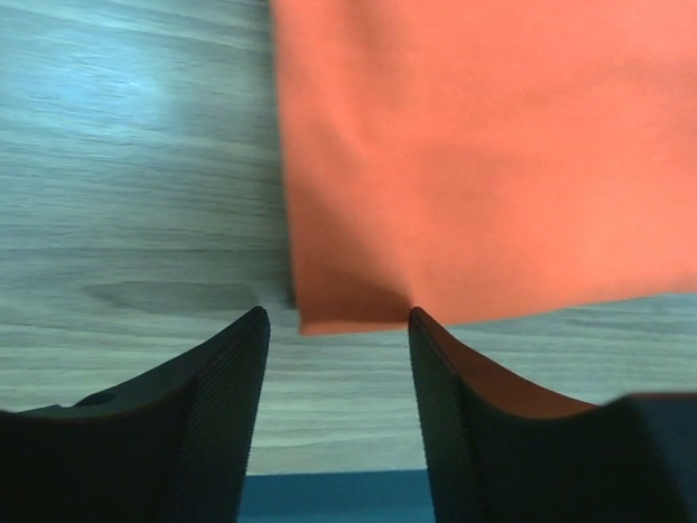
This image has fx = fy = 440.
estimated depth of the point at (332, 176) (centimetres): 13.1
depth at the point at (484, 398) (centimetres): 7.3
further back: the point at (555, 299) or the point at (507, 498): point at (555, 299)
